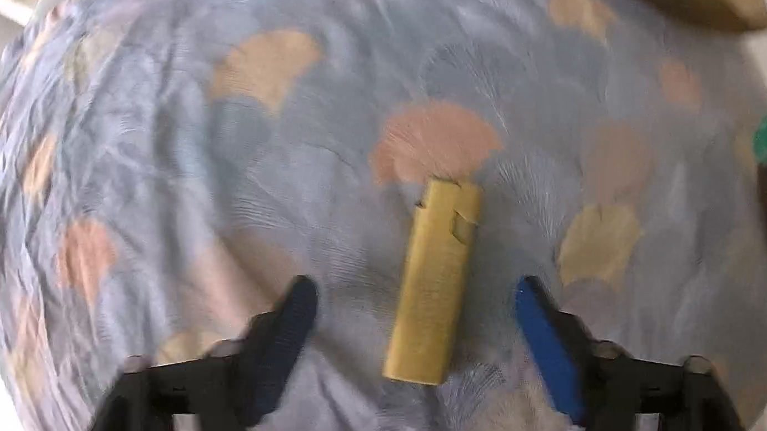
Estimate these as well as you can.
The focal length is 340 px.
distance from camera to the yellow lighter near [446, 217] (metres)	0.124
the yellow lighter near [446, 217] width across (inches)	0.9
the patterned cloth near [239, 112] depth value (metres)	0.137
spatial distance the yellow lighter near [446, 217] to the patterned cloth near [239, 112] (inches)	4.0
